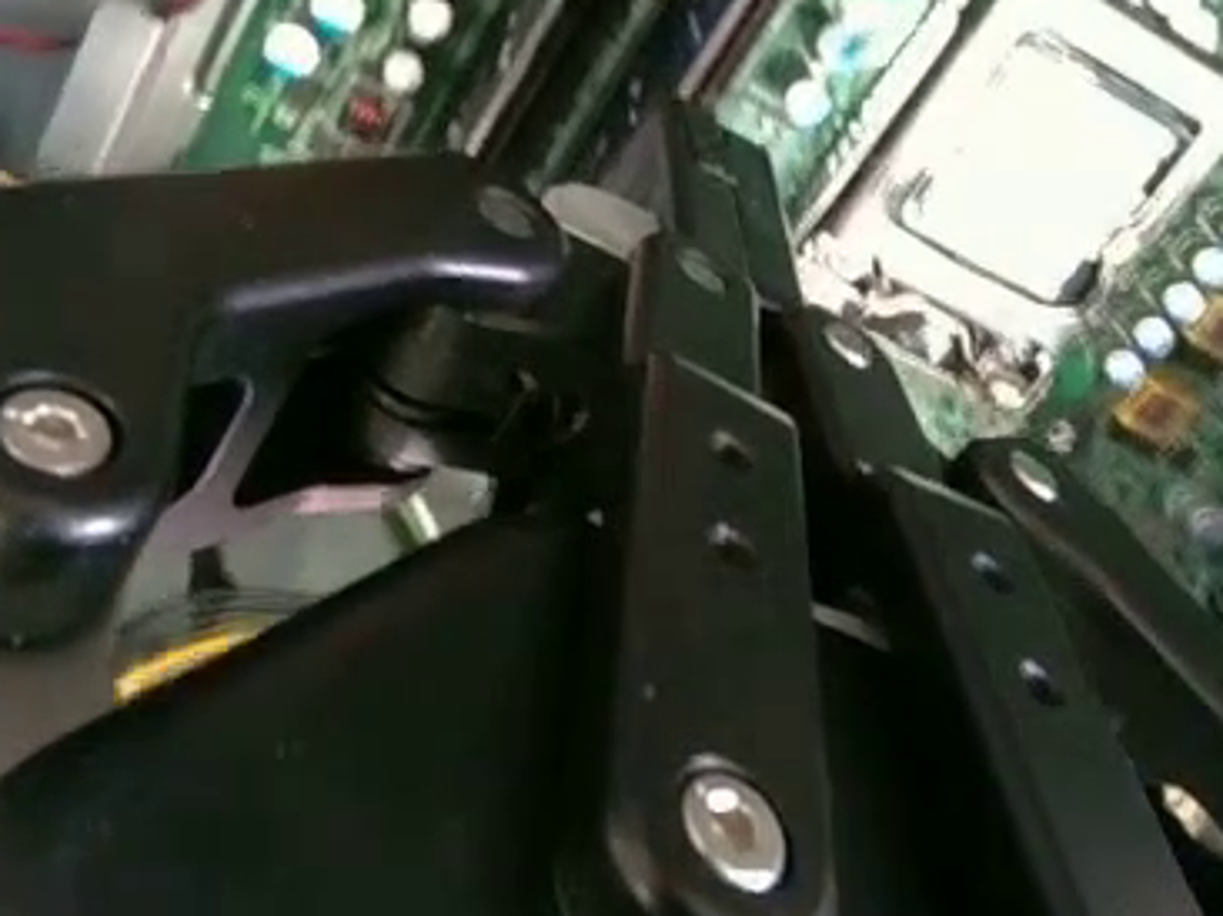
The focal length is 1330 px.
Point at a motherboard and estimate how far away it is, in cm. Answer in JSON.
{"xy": [1184, 45], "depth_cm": 20.1}
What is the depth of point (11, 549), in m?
0.07
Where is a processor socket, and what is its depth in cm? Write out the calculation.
Pixel: (1044, 125)
Opposite edges: (937, 302), (1126, 7)
Size in pixels = sqrt((1126 - 937)^2 + (302 - 7)^2) = 350 px
Physical size: about 5.4 cm
Distance from the camera = focal length * physical size / size in pixels = 1330 * 5.4 / 350 = 20.5 cm
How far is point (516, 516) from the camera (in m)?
0.09
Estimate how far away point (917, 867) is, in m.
0.08
